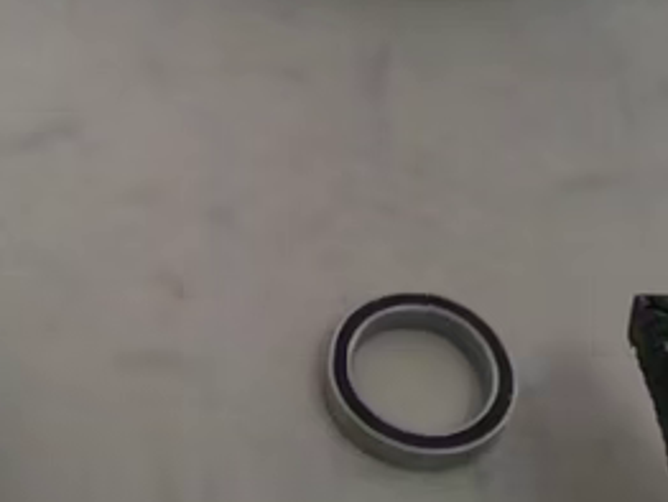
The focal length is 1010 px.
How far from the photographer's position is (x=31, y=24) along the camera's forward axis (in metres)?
0.142

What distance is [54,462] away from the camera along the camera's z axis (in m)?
0.103

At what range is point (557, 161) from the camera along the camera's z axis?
138mm

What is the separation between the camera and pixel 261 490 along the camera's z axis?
10.5 cm

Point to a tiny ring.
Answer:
(419, 380)

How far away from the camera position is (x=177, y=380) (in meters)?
0.111

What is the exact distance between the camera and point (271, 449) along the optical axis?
0.108 metres

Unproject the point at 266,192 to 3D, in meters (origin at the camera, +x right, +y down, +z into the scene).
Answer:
(-0.009, -0.008, 0.129)

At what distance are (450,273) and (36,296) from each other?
49 mm

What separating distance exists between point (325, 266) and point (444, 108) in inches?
1.36

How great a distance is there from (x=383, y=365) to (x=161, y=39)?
6.1cm

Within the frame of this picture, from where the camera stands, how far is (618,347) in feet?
0.393

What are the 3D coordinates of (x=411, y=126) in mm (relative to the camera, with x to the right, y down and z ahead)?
(10, -17, 141)

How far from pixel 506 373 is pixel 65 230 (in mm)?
54

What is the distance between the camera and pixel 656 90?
0.150 m
